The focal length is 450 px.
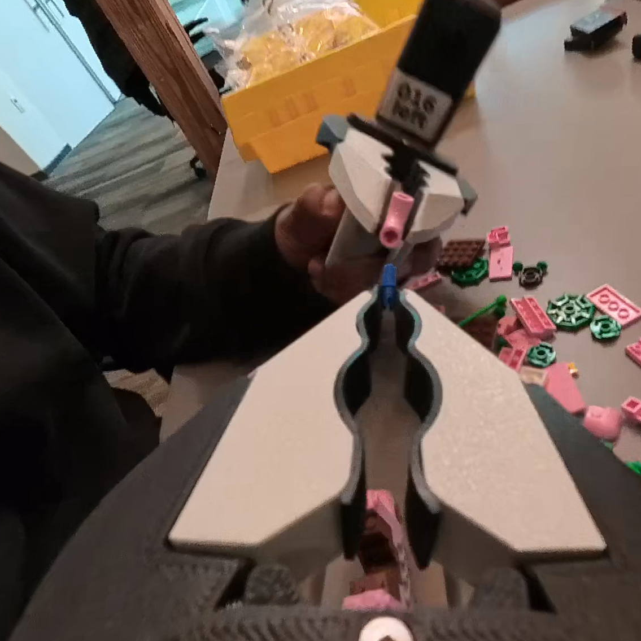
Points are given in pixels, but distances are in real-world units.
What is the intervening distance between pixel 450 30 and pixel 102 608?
0.942 ft

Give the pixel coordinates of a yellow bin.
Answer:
[316, 102]

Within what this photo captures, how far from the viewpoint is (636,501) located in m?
0.063

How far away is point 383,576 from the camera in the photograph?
0.624 ft

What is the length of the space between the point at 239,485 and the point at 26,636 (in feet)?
0.095

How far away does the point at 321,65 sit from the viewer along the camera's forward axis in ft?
1.602

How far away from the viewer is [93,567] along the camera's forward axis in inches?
2.59

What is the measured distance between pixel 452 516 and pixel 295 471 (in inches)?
1.03

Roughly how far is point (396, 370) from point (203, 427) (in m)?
0.221

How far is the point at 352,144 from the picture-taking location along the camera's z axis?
207mm

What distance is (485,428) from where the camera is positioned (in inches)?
3.09

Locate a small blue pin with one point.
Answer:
(388, 284)

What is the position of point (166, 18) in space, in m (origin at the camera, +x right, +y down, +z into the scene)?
(-0.517, -1.063, 1.750)

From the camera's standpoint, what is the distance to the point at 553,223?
32.3 centimetres

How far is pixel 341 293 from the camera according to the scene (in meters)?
0.277

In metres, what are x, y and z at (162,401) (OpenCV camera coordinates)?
(-0.312, 0.170, 0.997)
